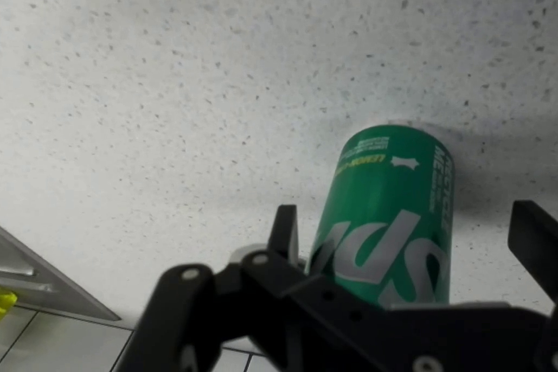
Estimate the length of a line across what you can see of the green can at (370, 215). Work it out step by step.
Actual size ≈ 5.4 cm
Edges: (322, 213), (451, 219)
Size in the image = √((451 - 322)² + (219 - 213)²) = 129 px
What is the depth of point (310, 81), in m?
0.181
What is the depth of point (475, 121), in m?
0.176
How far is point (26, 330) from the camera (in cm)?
65.1
